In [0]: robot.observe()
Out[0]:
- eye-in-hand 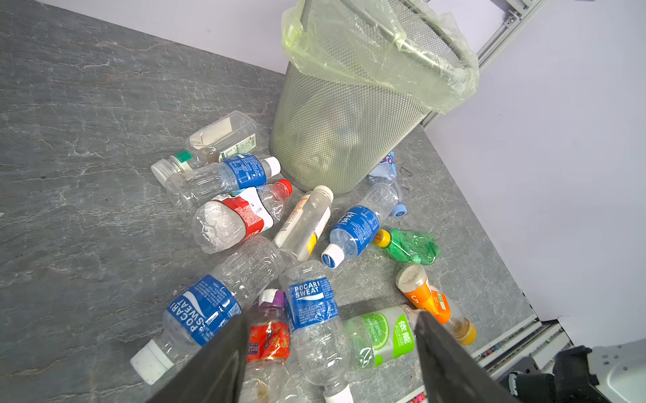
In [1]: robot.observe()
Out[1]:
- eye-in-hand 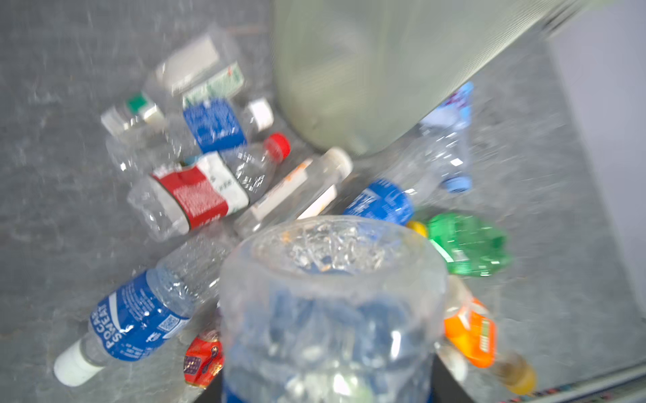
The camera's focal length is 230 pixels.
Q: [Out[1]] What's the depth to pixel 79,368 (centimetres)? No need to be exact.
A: 19
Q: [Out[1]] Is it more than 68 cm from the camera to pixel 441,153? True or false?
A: False.
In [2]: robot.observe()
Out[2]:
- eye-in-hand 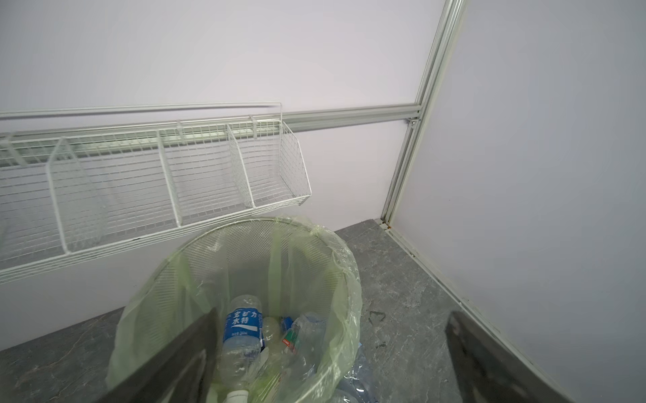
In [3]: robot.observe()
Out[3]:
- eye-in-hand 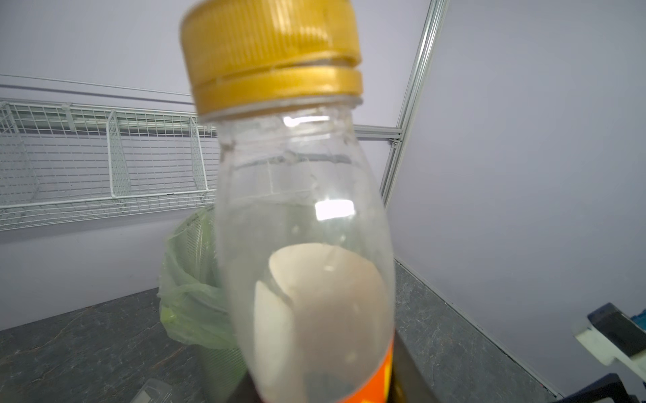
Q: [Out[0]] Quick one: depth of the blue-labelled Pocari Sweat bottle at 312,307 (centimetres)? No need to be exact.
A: 28
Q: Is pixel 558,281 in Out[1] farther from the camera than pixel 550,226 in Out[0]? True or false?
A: False.
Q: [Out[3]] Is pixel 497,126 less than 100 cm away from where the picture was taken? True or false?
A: True.
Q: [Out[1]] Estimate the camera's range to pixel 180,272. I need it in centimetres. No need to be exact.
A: 20
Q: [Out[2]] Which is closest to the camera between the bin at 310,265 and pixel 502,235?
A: bin at 310,265
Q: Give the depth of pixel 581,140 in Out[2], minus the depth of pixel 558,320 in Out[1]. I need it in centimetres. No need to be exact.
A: 7
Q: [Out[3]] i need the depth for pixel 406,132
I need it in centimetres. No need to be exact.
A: 81
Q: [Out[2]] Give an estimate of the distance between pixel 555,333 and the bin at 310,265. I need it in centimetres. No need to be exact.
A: 60
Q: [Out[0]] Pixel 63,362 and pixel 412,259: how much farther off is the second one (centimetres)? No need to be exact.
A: 21
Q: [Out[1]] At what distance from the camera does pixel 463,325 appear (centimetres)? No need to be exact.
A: 25
